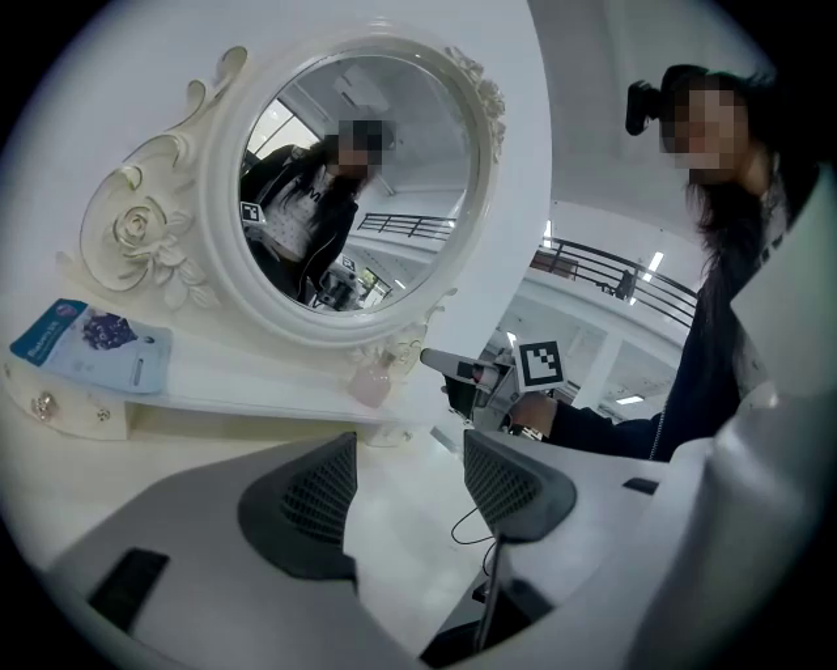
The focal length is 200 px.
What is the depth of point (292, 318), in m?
0.26
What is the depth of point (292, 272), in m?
0.28
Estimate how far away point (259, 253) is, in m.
0.23
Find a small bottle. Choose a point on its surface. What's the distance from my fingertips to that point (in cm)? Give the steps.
Where the fingertips would meet: pixel (429, 424), depth: about 11.0 cm
Small bottle: pixel (370, 385), depth: about 35.5 cm
Ahead = object depth - fingertip depth = 35.5 - 11.0 = 24.5 cm
Right of the fingertips: about -9.3 cm
Down from the fingertips: about 4.2 cm
Straight-line distance = sqrt(ahead^2 + right^2 + down^2) = sqrt(24.5^2 + (-9.3)^2 + 4.2^2) = 26.5 cm
